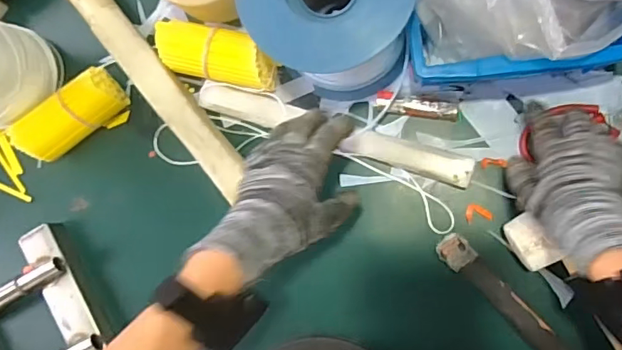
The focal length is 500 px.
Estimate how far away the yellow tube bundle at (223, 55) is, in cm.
53.9
